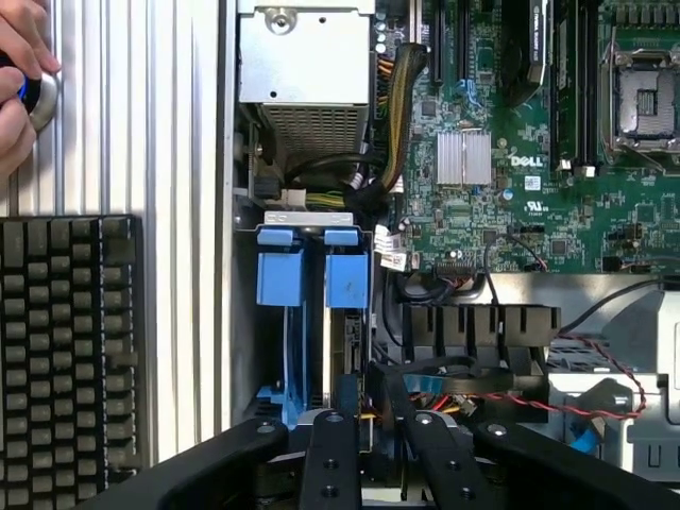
Any idea how far the spot at pixel [351, 69] is from the spot at pixel [488, 152]? Use cm.
Answer: 17.9 centimetres
Checking: how far is the spot at pixel [456, 233] from my camera right now? Use cm.
Answer: 34.9 centimetres
The spot at pixel [184, 396] to the spot at pixel [454, 52], how far? Use cm.
Answer: 37.9 centimetres
Relative to the spot at pixel [660, 295], how far back does the spot at pixel [456, 215] sit? Use cm.
Answer: 7.8 centimetres
